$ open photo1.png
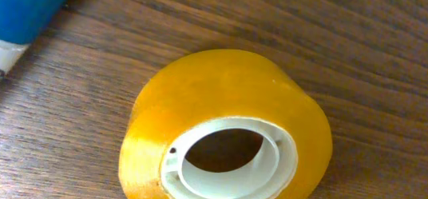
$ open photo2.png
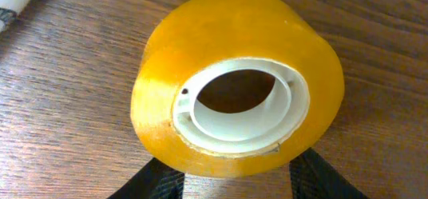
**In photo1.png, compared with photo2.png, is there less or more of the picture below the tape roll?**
less

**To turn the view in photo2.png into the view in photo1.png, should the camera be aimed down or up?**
up

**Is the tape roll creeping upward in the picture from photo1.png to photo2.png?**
yes

